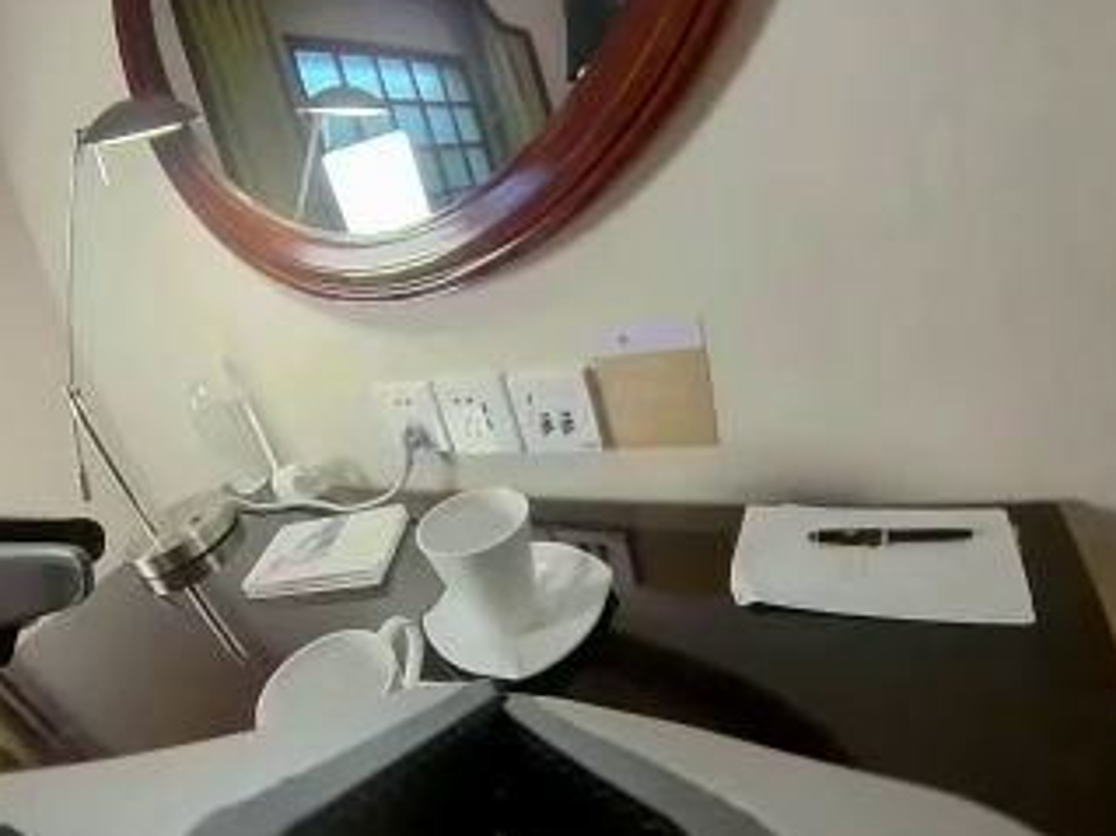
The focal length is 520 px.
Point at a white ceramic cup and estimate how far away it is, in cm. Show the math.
Position in the image: (477, 529)
Edge pixels: (468, 491), (483, 619)
Apparent span = sqrt((483 - 468)^2 + (619 - 491)^2) = 129 px
Real span: about 9.7 cm
Distance from the camera = focal length * real span / apparent span = 520 * 9.7 / 129 = 39.1 cm
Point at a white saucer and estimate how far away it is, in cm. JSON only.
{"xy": [571, 578], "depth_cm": 41.3}
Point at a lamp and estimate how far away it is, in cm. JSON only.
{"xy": [337, 103], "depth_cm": 45.7}
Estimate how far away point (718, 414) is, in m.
0.430
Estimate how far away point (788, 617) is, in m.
0.321
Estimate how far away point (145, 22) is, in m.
0.528
